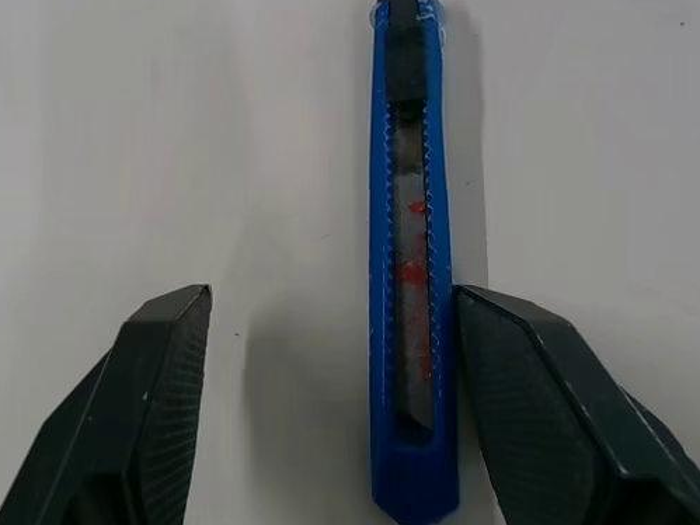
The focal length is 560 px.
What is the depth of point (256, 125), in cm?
13.3
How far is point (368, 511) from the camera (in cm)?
9.2
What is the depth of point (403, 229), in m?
0.10
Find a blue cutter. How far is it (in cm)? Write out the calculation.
Pixel: (413, 326)
Edges: (371, 254), (449, 252)
Apparent size = sqrt((449 - 371)**2 + (254 - 252)**2) = 78 px
True size ~ 1.4 cm
Depth = focal length * true size / apparent size = 560 * 1.4 / 78 = 10.1 cm
